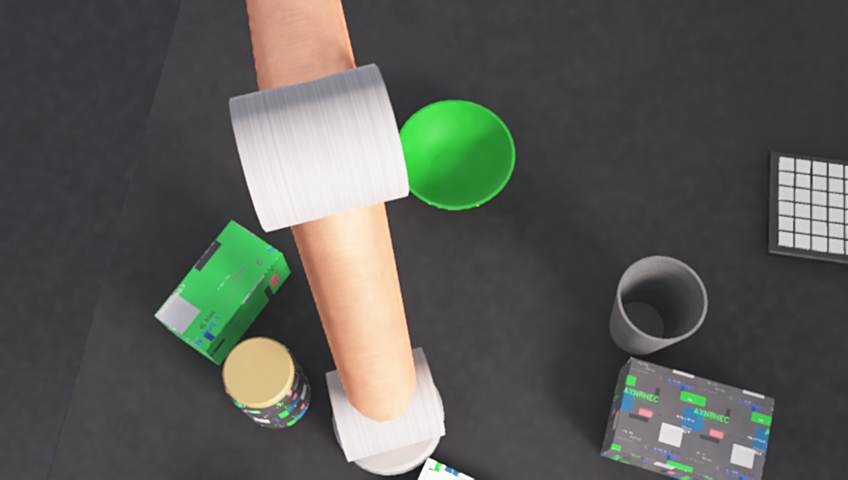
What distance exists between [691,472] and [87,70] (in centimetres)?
181.8

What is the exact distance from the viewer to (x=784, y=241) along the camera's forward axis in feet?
3.375

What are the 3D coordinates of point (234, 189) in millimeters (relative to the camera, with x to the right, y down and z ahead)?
(-225, -60, 1071)

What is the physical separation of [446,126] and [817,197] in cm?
43.9

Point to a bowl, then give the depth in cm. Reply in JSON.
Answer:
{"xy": [456, 154], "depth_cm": 108.2}

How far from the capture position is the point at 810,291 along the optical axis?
3.365 feet

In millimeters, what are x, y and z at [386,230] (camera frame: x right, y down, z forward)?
(-27, -7, 658)

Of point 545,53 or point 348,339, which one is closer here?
point 348,339

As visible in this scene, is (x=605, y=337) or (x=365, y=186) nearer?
(x=365, y=186)

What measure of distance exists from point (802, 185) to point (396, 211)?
1.557 feet

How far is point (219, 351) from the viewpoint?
972 millimetres

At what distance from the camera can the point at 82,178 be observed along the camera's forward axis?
82.88 inches

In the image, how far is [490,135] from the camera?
3.505 ft

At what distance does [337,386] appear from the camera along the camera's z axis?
2.782 feet

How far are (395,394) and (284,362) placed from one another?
5.00 inches

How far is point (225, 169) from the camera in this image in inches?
42.54

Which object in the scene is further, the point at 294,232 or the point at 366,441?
the point at 366,441

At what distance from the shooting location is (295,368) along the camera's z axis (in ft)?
2.903

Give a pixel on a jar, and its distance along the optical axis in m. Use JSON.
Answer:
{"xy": [266, 382], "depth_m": 0.862}
